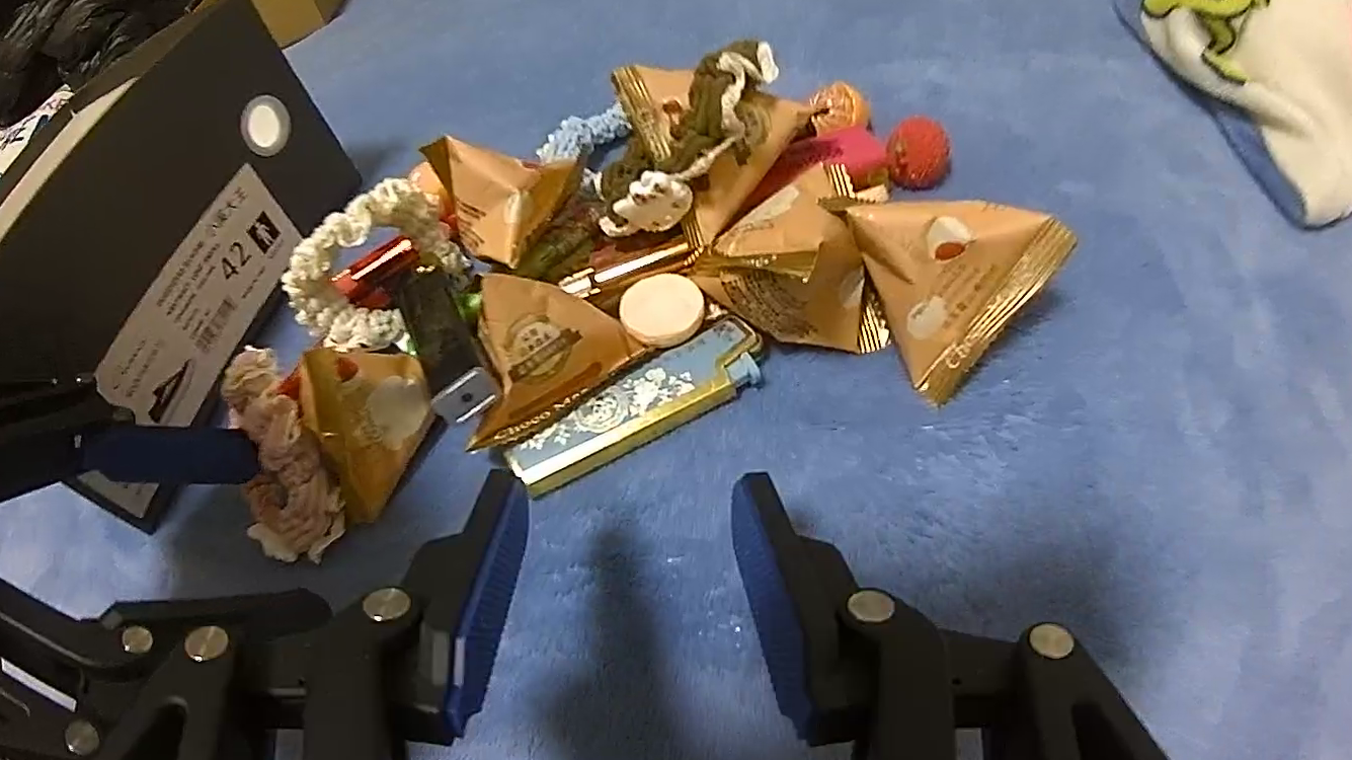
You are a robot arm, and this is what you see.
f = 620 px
Operator: Sweeping the red ball at x=920, y=151 farther from the round cream tablet at x=661, y=313: fingers go on which side of the red ball at x=920, y=151, right or left, in the camera view?
[A] right
[B] left
Robot: [B] left
Operator: If a crop box centered on the red ball at x=920, y=151 were slid until it was centered on the patterned blue-and-gold lighter at x=639, y=412, would it slide left or right?
[A] left
[B] right
Robot: [A] left
